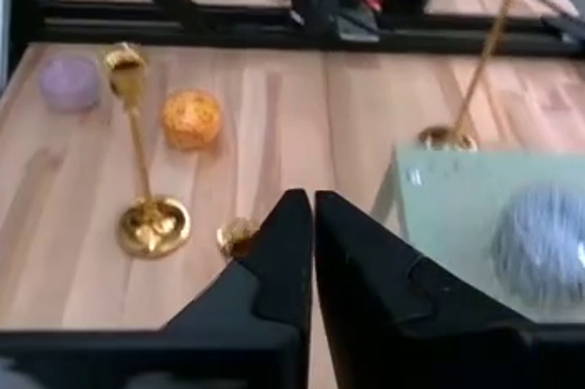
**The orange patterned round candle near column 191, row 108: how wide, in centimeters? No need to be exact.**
Approx. 6 cm

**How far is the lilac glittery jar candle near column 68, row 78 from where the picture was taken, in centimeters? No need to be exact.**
Approx. 58 cm

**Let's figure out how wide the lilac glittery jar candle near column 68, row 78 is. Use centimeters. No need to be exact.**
Approx. 6 cm

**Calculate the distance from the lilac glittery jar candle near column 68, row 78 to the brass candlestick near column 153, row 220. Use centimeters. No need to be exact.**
Approx. 20 cm

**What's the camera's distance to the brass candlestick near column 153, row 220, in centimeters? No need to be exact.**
Approx. 48 cm

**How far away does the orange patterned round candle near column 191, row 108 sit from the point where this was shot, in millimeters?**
Approx. 548 mm

